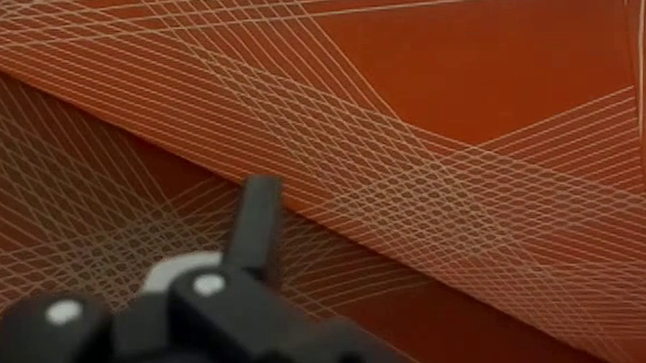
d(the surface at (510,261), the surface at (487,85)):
0.289 m
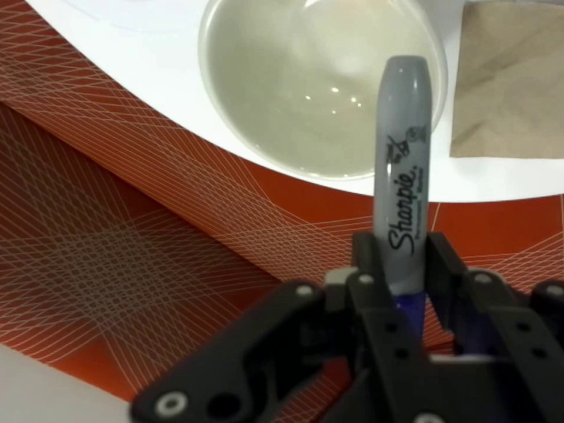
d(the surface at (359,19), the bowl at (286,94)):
0.062 m
